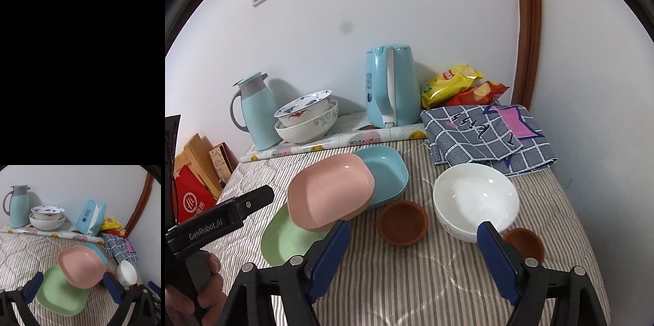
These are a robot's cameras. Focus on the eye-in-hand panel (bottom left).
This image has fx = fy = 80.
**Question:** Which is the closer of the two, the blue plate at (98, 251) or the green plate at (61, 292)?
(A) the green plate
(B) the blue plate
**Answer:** (A) the green plate

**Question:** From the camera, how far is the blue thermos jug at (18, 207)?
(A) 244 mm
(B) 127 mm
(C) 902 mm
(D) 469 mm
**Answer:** (A) 244 mm

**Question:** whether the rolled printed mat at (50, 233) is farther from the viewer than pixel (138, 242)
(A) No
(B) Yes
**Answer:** (A) No

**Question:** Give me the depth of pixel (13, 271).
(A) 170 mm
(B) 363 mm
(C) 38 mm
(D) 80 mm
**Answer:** (A) 170 mm

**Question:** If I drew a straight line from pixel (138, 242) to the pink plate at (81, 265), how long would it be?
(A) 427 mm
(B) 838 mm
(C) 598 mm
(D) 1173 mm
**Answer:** (C) 598 mm

